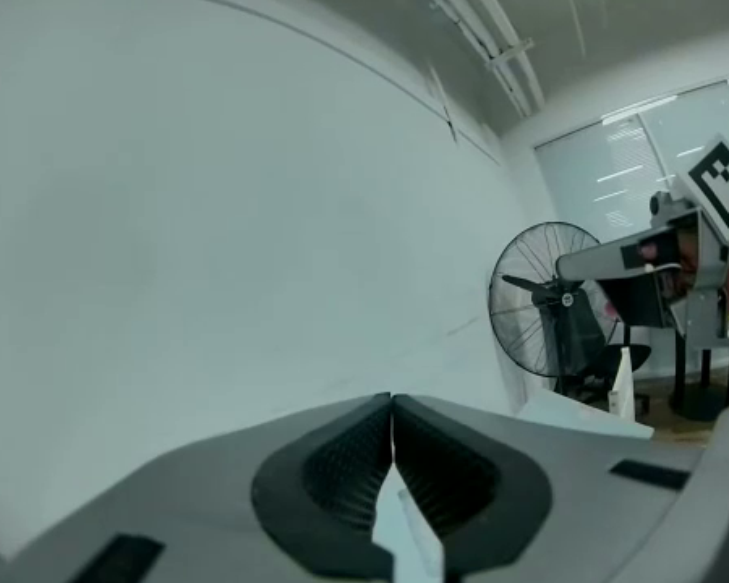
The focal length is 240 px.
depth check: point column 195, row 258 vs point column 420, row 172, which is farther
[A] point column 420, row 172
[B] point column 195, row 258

[A] point column 420, row 172

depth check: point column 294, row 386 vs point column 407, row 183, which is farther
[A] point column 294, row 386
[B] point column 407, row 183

[B] point column 407, row 183

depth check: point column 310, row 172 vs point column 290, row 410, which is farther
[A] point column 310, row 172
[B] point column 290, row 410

[A] point column 310, row 172

